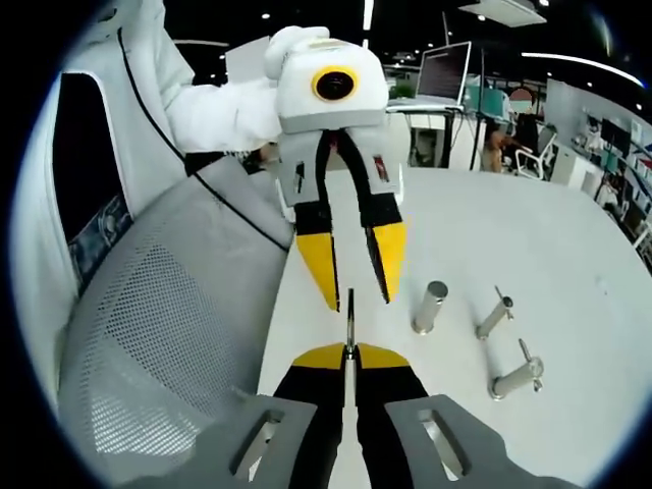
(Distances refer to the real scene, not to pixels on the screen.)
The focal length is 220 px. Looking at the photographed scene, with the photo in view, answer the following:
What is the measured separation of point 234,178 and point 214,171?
32 millimetres

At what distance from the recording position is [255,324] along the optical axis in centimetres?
24.2

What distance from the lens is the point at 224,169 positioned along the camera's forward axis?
250mm

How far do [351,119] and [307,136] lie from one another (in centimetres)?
3.5

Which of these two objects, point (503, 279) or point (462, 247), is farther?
point (462, 247)

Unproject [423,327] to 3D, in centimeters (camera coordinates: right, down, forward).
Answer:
(8.5, 7.8, 19.5)

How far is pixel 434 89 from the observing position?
572 mm

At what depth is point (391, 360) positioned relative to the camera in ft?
0.285

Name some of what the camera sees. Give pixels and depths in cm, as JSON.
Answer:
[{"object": "bare metal pin", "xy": [430, 306], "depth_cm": 17.0}]

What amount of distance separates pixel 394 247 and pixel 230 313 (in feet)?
0.651

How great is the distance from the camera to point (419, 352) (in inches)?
7.33

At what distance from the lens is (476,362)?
16.5cm

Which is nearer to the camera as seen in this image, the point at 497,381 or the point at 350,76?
the point at 350,76

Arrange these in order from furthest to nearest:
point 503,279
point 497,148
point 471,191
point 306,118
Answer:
point 497,148, point 471,191, point 503,279, point 306,118

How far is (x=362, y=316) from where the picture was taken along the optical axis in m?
0.226

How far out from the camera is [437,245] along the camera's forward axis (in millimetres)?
300

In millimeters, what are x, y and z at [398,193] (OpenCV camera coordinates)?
(39, -37, 134)

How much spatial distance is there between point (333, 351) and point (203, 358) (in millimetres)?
164
